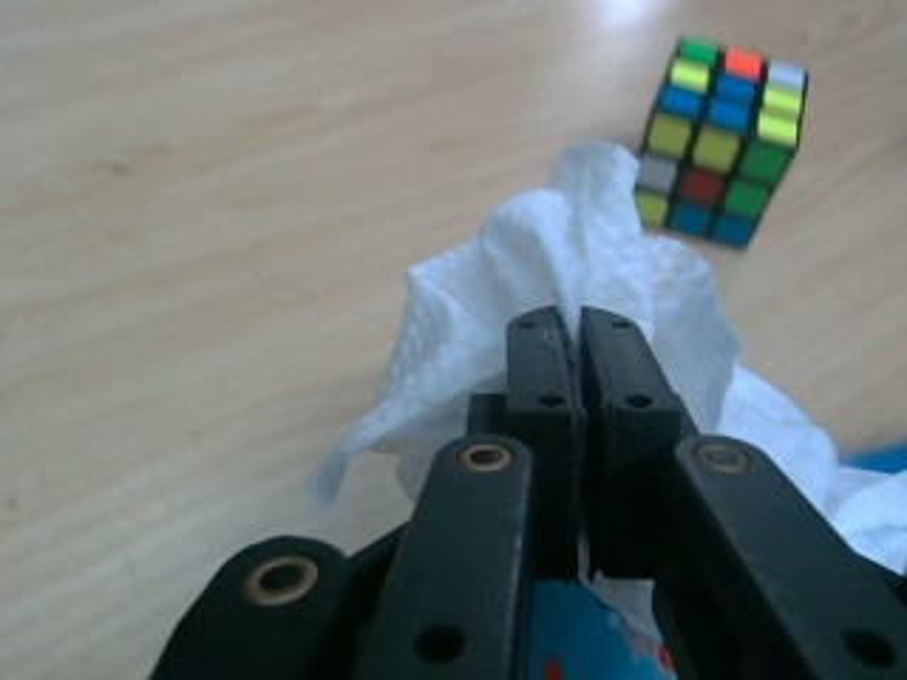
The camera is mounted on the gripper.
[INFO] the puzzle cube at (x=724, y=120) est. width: 53 millimeters.
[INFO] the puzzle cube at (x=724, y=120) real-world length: 76 millimeters.
